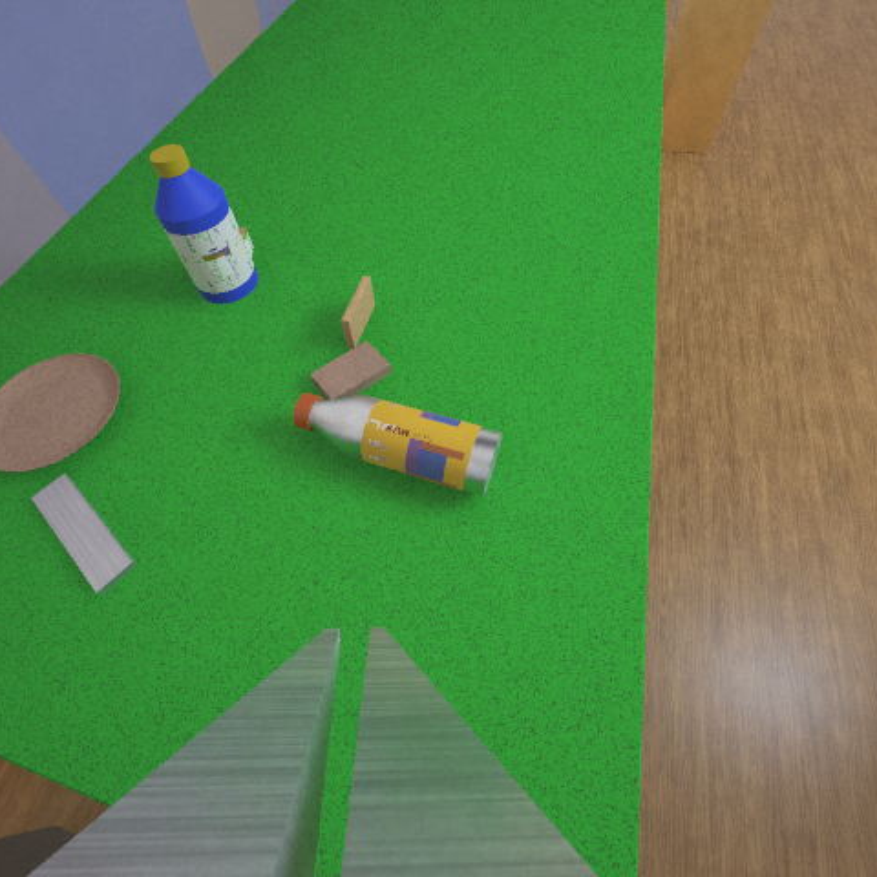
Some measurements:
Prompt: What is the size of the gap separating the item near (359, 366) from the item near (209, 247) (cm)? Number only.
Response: 15.2

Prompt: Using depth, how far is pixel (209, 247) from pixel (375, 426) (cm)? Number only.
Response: 26.2

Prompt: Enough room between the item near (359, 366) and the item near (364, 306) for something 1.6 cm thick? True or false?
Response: False

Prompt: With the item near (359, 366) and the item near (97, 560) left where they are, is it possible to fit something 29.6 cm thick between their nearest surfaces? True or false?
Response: False

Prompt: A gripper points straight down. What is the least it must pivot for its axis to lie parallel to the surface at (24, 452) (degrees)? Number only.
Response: 87

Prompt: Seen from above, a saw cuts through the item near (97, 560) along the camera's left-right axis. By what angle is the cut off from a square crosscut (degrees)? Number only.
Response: 48

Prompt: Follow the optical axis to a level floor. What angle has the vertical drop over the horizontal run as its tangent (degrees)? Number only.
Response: 58

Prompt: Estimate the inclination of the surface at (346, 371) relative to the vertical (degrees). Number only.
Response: 90

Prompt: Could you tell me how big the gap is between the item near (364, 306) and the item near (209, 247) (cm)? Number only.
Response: 13.3

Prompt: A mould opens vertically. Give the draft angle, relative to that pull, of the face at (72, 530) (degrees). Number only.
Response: 90

